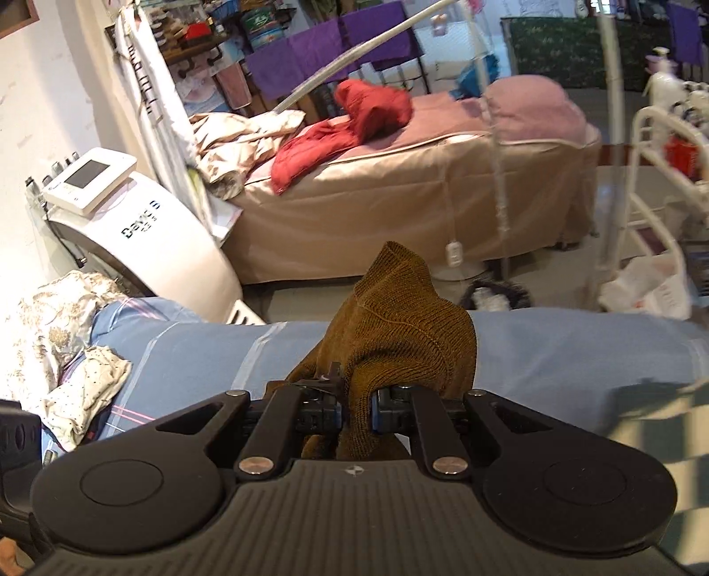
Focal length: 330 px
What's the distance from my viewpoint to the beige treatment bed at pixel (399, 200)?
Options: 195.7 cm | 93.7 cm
93.7 cm
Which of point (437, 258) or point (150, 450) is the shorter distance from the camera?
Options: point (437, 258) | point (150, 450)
point (150, 450)
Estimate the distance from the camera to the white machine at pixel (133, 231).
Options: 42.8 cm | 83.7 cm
83.7 cm
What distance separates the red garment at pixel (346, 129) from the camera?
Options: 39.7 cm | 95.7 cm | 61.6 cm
95.7 cm
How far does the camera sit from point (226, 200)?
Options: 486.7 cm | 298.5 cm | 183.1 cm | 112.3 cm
112.3 cm
